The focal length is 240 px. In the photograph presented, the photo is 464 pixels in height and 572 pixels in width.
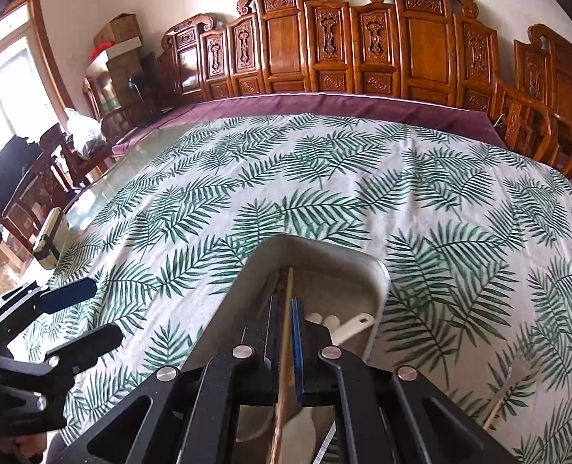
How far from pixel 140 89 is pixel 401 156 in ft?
5.529

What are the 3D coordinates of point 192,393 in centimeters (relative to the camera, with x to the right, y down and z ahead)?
(-3.2, 5.5, 6.5)

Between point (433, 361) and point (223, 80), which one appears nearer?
point (433, 361)

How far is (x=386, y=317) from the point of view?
20.7 centimetres

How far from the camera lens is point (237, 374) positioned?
0.226ft

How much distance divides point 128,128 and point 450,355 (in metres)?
1.883

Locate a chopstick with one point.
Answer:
(287, 314)

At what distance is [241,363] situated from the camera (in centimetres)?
7.2

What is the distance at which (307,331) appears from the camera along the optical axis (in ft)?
0.301

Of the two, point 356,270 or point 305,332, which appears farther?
point 356,270

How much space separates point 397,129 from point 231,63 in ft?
3.896

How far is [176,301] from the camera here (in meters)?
0.261

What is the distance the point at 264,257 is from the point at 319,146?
287 millimetres

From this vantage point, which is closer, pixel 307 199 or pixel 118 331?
pixel 118 331

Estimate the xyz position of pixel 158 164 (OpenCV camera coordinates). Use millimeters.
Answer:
(-322, -176, 541)

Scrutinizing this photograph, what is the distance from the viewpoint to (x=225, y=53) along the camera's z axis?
3.703 ft

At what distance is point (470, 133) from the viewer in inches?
24.73

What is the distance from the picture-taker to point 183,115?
1.235 metres
